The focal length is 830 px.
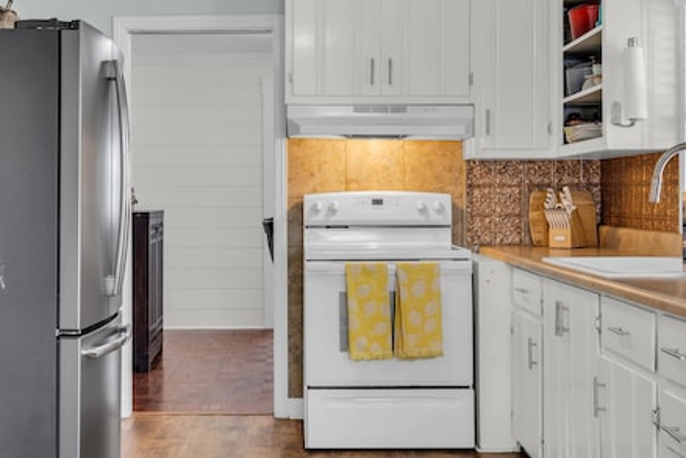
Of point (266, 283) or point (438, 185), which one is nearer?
point (438, 185)

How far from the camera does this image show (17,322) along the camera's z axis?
2853 mm

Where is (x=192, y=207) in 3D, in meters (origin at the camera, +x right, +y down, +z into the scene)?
(-1.31, -0.19, 7.15)

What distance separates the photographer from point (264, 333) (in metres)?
6.96

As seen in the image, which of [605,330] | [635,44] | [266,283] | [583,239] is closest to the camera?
[605,330]

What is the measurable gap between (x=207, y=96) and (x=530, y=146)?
3695 mm

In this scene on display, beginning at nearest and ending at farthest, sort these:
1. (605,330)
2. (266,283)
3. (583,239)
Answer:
(605,330)
(583,239)
(266,283)

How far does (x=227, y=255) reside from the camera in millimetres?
7156

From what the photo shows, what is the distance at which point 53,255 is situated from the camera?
285 cm

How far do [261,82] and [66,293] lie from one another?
4.54 metres

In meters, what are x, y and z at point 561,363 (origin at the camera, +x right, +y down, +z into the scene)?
(0.80, 0.49, 3.11)

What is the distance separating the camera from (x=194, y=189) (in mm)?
7154

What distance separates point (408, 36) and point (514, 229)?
1.19 m

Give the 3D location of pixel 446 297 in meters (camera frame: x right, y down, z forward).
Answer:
(0.47, 0.32, 3.87)

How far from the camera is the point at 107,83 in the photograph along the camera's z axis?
309cm

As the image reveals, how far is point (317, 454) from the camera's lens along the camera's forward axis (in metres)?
3.85

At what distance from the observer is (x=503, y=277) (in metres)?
3.85

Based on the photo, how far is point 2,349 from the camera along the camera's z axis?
2848 mm

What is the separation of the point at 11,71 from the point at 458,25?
2221 mm

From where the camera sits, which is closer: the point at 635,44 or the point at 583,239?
the point at 635,44

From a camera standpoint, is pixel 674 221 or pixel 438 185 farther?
pixel 438 185

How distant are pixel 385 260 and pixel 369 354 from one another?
1.44ft

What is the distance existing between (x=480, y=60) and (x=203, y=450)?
231 cm
